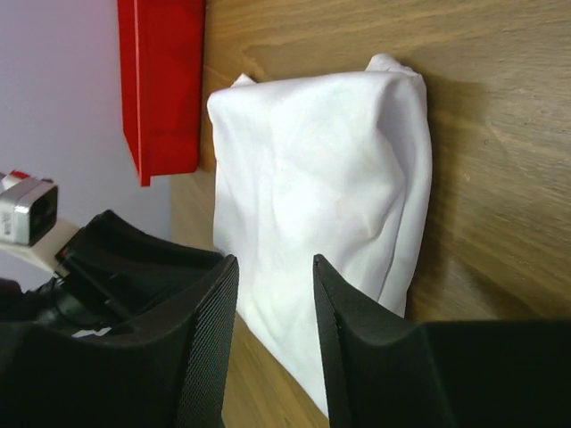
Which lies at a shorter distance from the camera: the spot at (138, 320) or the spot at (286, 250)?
The spot at (138, 320).
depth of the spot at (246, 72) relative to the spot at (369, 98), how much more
17.9 centimetres.
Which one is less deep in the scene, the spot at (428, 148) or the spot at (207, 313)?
The spot at (207, 313).
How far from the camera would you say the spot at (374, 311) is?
8.5 centimetres.
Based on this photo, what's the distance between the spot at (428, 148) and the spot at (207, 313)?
10.4 centimetres.
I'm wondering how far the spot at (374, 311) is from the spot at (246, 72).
28.3 centimetres.
